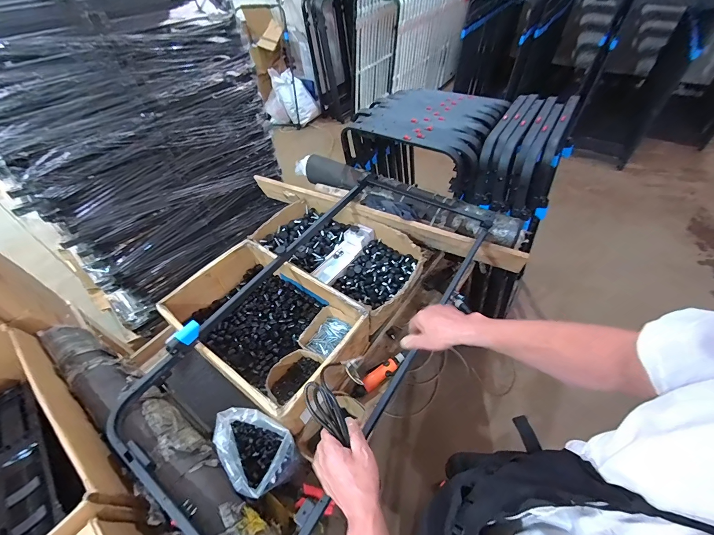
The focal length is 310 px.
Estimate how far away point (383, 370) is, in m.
0.895
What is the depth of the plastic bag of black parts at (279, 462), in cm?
69.6
